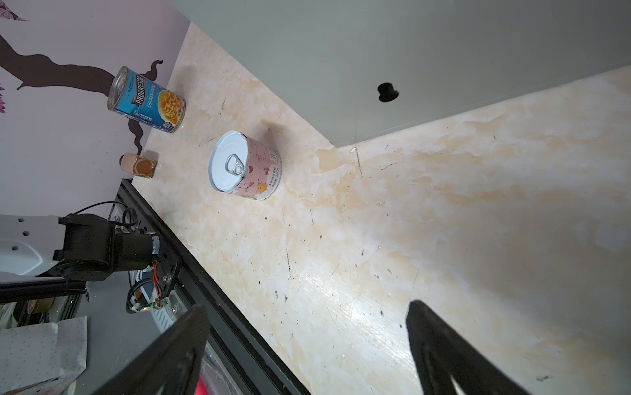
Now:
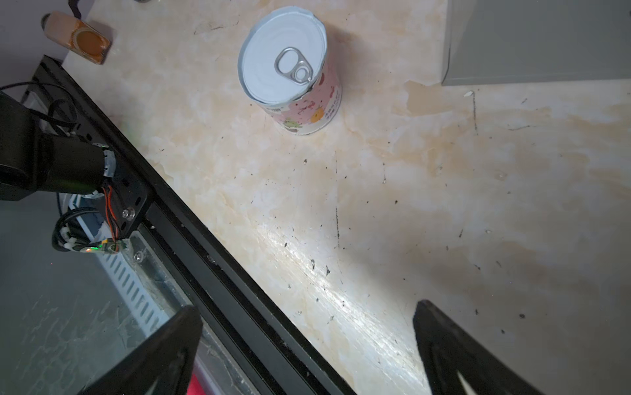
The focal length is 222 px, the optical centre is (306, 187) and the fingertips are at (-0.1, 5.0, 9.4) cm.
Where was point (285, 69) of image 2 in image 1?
[231, 168]
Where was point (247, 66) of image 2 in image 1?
[213, 170]
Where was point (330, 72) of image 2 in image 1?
[262, 160]
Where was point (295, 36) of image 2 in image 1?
[234, 147]
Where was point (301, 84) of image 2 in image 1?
[238, 175]
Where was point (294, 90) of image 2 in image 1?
[235, 180]
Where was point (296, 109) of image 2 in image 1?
[242, 189]
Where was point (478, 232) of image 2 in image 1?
[373, 249]
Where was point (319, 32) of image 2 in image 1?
[244, 141]
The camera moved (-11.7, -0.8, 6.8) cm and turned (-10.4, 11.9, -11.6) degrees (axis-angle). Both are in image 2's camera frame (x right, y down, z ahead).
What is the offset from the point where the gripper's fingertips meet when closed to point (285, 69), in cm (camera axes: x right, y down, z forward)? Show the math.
Match in image 1: (231, 168)
Lens distortion: small
Corrected for the turn = (231, 168) rotated by (10.4, -11.9, 11.6) degrees = (181, 100)
Parallax in x = 181 - 285 = -104 px
Pixels from centre = 181 - 306 = -125 px
Depth = (focal length · move right - pixels from centre · move ahead) / parallax = (222 · (-11.7) - (-125) · 6.8) / (-104) = (-2597.4 - (-850)) / (-104) = -1747.4 / (-104) = 16.8 cm
Right of the camera ≈ -1.6 cm
Down from the camera ≈ -8.3 cm
From the fingertips = (right, down, depth) - fingertips = (-1.6, -8.3, 16.8) - (-0.1, 5.0, 9.4) = (-1.5, -13.3, 7.4) cm
Between the fingers? no
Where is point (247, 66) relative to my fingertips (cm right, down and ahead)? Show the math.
Match in image 1: (213, 170)
Lens distortion: small
Corrected for the turn = (213, 170) rotated by (10.4, -11.9, 11.6) degrees = (158, 97)
Parallax in x = 158 - 247 = -89 px
Pixels from centre = 158 - 306 = -148 px
Depth = (focal length · move right - pixels from centre · move ahead) / parallax = (222 · (-11.7) - (-148) · 6.8) / (-89) = (-2597.4 - (-1006.4)) / (-89) = -1591 / (-89) = 17.9 cm
Right of the camera ≈ -4.8 cm
Down from the camera ≈ -9.1 cm
From the fingertips = (right, down, depth) - fingertips = (-4.8, -9.1, 17.9) - (-0.1, 5.0, 9.4) = (-4.7, -14.1, 8.5) cm
Between the fingers? no
